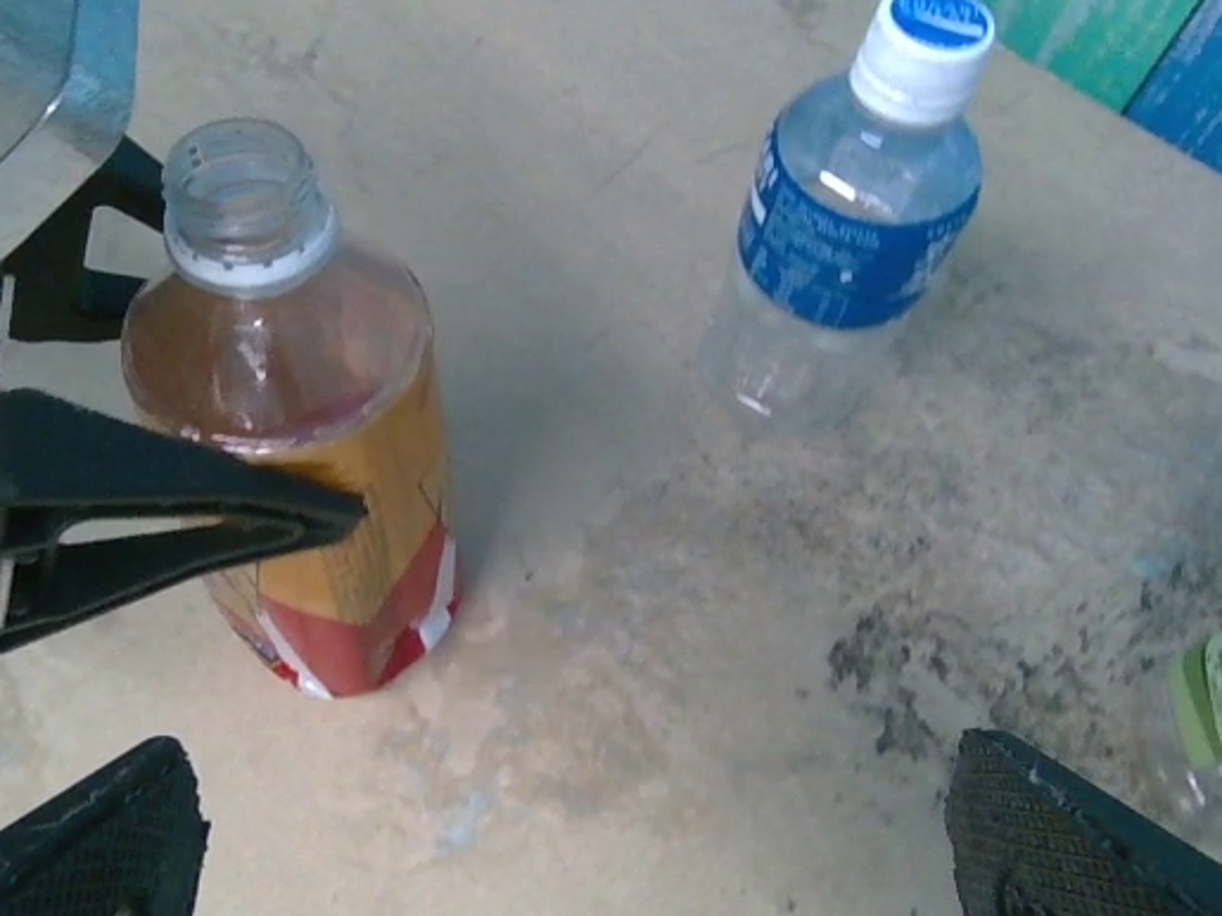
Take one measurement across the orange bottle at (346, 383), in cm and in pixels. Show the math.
True size ≈ 5.2 cm
Opposite edges: (205, 443), (435, 347)
Size in the image = √((435 − 205)² + (443 − 347)²) = 249 px
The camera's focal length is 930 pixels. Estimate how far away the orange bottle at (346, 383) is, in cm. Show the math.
Depth = focal length × true size / size in the image = 930 × 5.2 / 249 = 19.4 cm
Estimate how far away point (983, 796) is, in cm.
8.7
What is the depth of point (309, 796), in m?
0.29
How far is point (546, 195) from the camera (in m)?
0.41
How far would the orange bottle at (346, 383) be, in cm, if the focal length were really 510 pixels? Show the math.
Depth = focal length × true size / size in the image = 510 × 5.2 / 249 = 10.7 cm
